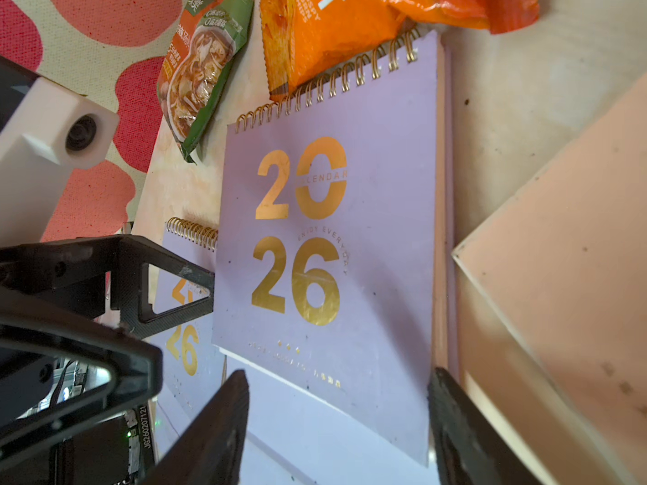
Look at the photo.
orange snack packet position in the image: (322,11)
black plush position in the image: Not in frame
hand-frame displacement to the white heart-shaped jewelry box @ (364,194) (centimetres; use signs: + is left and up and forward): Can't see any white heart-shaped jewelry box
